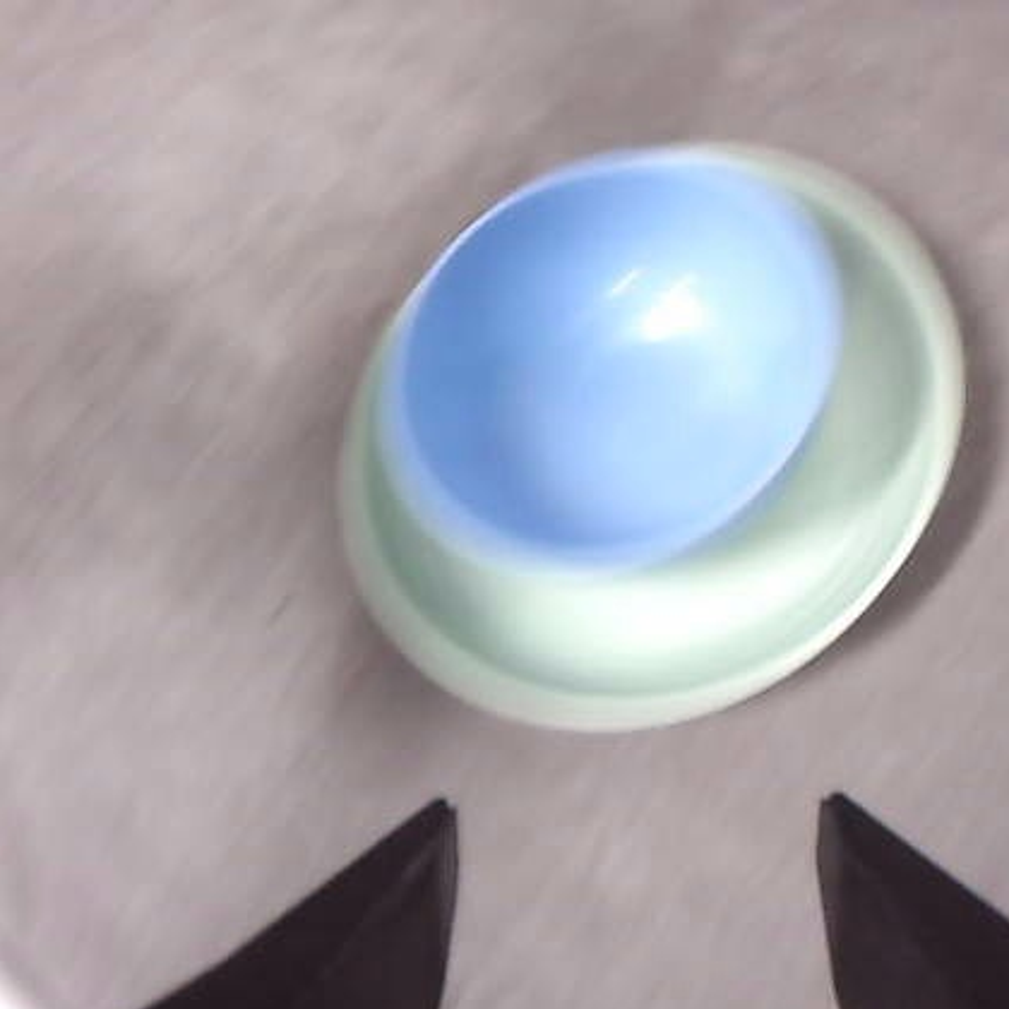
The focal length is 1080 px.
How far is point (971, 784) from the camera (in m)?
0.297
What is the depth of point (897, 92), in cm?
38.4
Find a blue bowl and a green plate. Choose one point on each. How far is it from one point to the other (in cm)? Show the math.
Blue bowl: pixel (616, 354), depth ~ 36.6 cm
Green plate: pixel (678, 637), depth ~ 33.0 cm
Gap in the image plane ~ 9.6 cm
Depth gap = 36.6 - 33.0 = 3.6 cm
Straight-line distance = sqrt(gap in the image plane**2 + depth gap**2) = sqrt(9.6**2 + 3.6**2) = 10.3 cm
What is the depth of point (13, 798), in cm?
39.3
